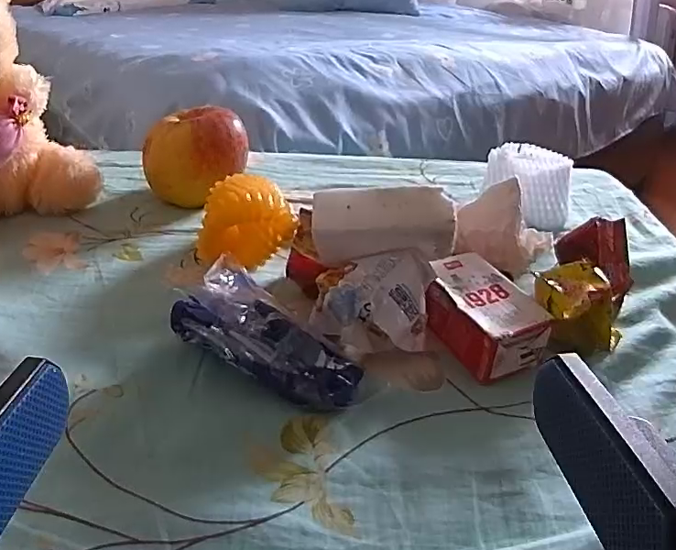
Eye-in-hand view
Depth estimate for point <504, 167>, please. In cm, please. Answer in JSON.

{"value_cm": 46.1}

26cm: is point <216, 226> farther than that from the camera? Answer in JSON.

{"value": true}

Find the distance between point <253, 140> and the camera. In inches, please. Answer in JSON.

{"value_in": 24.3}

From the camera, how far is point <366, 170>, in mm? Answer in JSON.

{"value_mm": 558}

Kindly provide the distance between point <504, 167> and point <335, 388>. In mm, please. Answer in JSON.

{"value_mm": 276}

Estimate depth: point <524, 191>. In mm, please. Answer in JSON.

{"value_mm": 456}

